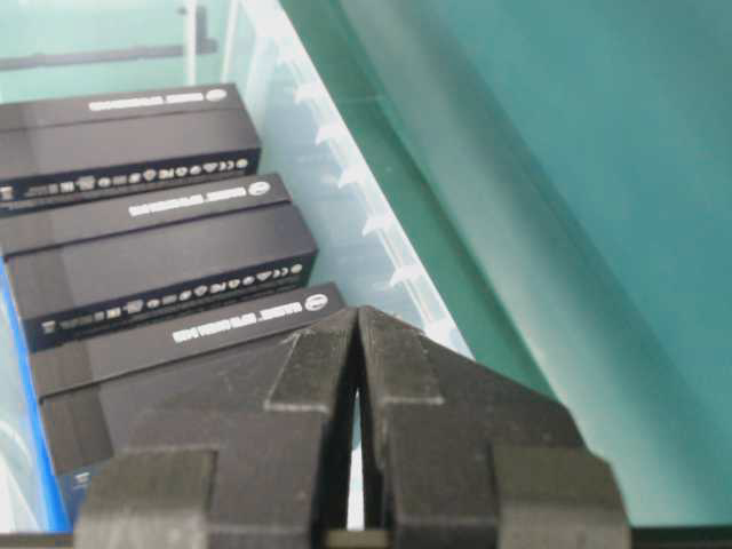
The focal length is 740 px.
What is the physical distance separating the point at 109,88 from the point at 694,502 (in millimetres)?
436

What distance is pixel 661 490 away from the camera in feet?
1.506

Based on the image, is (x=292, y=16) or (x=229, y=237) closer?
(x=229, y=237)

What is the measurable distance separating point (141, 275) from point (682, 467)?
0.338m

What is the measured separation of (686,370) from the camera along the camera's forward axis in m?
0.446

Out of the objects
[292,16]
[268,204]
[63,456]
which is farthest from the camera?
[292,16]

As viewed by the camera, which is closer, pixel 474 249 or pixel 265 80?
pixel 265 80

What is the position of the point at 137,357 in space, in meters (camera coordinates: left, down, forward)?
(0.096, 0.031, 0.321)

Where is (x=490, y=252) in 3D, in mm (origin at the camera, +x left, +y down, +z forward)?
(-96, -24, 553)

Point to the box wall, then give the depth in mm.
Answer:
(344,172), 361 mm

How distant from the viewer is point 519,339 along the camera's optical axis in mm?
522

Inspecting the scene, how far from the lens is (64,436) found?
0.297 m

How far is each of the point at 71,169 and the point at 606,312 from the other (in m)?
0.337

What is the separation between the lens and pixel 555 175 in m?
0.516

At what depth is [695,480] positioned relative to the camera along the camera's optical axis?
449 millimetres

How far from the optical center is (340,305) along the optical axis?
1.198ft

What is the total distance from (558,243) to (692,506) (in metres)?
0.188

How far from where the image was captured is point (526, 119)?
0.532 metres
